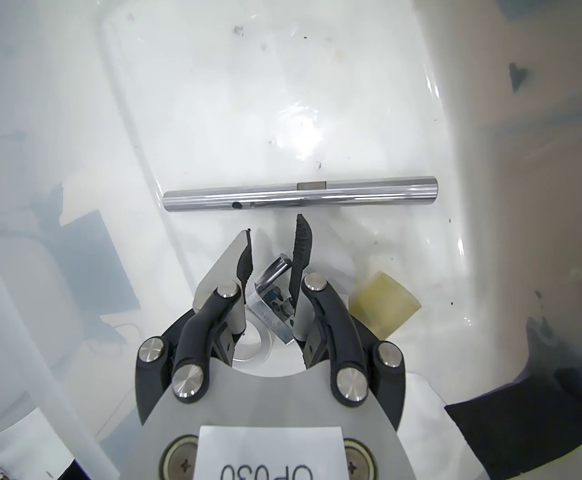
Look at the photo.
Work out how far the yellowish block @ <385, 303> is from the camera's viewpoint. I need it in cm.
It's about 12.8cm away.
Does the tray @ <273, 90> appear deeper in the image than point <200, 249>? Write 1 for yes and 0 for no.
0
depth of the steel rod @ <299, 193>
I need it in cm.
I'd say 13.0cm.
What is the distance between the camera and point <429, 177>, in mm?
Around 119mm.
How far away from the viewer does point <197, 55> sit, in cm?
Approximately 13.1cm.
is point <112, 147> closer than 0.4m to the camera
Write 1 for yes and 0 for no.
1
